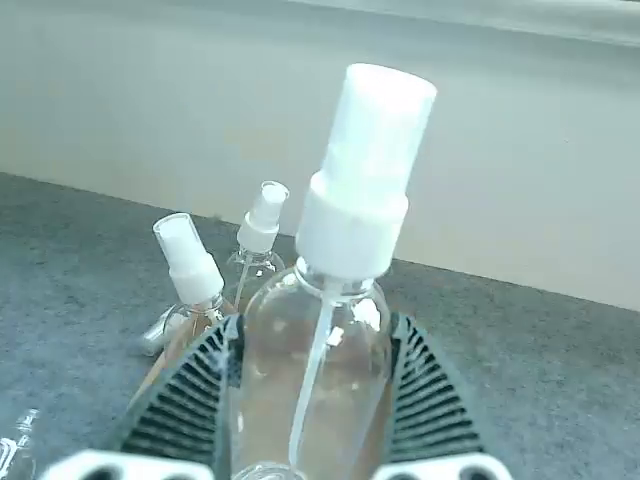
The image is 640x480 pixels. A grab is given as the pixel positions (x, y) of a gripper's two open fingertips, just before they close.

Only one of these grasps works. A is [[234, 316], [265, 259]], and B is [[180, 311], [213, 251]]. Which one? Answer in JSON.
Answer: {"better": "B", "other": "misses"}

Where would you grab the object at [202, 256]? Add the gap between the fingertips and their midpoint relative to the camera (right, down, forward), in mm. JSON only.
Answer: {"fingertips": [[141, 272], [235, 279]], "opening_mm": 45, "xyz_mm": [-70, 17, 222]}

